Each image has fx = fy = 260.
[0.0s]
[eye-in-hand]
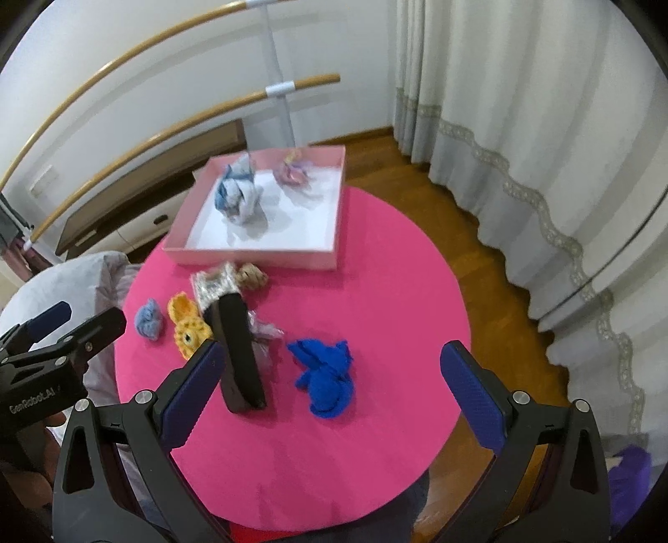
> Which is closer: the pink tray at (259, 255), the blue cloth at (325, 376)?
blue cloth
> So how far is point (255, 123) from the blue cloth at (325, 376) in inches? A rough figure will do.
59
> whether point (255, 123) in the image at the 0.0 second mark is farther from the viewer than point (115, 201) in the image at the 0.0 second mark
Yep.
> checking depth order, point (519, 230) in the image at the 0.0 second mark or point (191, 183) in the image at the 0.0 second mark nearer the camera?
point (519, 230) in the image at the 0.0 second mark
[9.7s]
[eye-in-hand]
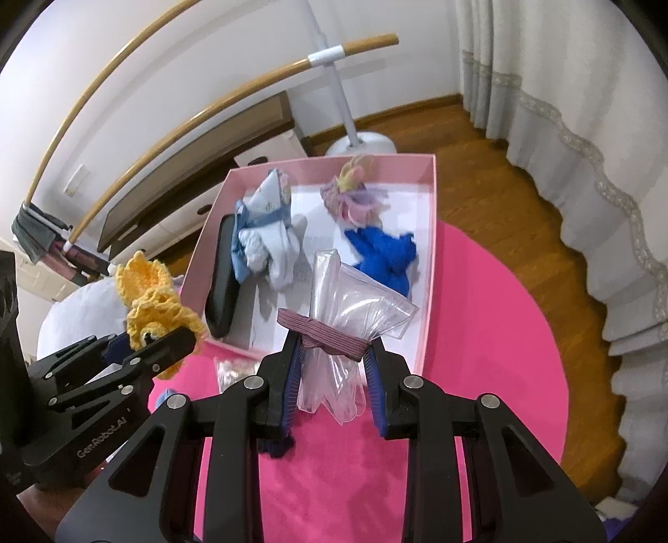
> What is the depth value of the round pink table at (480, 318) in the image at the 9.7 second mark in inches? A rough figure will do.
9
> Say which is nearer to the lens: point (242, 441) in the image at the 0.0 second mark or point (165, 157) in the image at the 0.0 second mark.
point (242, 441) in the image at the 0.0 second mark
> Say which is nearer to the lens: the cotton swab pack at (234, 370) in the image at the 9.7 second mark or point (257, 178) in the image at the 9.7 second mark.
cotton swab pack at (234, 370) in the image at the 9.7 second mark
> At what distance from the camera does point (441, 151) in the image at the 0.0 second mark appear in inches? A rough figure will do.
45
